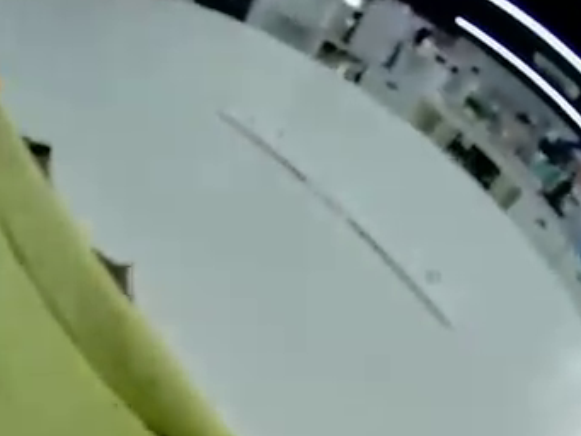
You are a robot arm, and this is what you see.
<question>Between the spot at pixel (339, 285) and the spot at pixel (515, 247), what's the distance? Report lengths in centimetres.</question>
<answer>52.5cm or so.</answer>
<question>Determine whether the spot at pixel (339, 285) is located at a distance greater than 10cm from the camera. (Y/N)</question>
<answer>Y</answer>
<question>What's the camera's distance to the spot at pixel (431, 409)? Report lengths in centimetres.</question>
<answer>Close to 19.0cm.</answer>
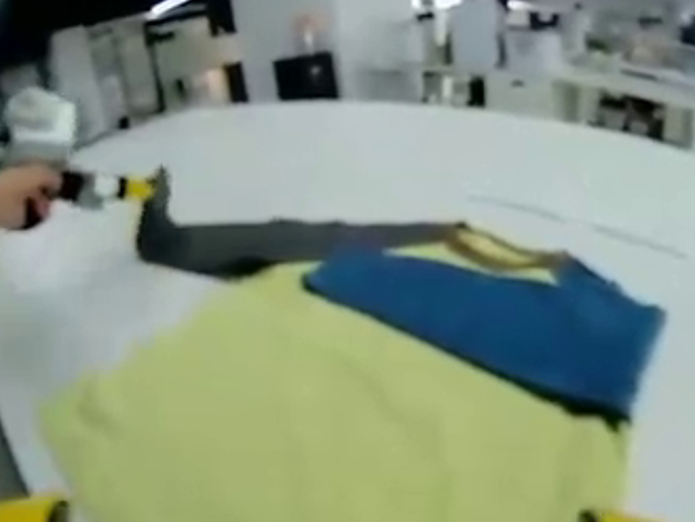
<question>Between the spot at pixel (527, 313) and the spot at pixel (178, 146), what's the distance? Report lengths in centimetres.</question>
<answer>103.7cm or so.</answer>
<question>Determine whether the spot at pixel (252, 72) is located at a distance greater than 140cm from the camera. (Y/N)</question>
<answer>Y</answer>
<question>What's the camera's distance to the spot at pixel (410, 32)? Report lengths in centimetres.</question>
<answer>Close to 249.0cm.</answer>
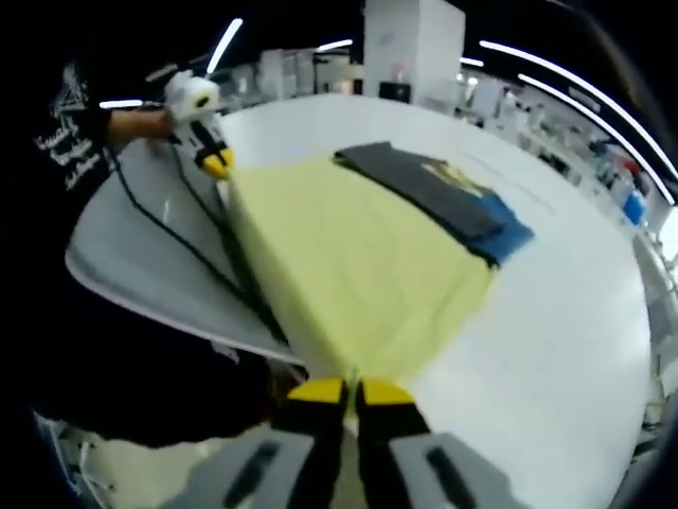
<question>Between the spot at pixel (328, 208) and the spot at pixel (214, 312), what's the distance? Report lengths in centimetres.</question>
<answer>16.9cm or so.</answer>
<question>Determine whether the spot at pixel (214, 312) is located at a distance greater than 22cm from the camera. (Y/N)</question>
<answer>N</answer>
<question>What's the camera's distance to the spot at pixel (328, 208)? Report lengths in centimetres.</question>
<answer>Close to 25.0cm.</answer>
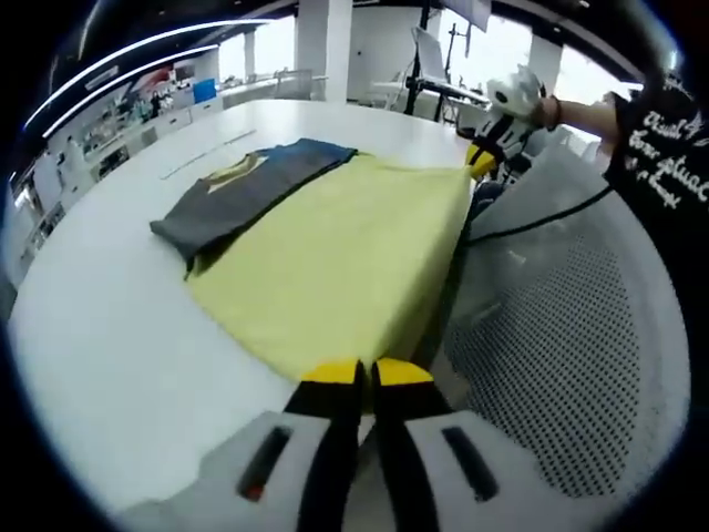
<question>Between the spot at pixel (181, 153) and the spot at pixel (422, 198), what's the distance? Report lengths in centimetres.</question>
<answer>65.8cm or so.</answer>
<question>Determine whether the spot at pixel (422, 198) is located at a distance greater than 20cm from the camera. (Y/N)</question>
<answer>Y</answer>
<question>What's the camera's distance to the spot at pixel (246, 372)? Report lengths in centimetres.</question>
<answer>Close to 14.9cm.</answer>
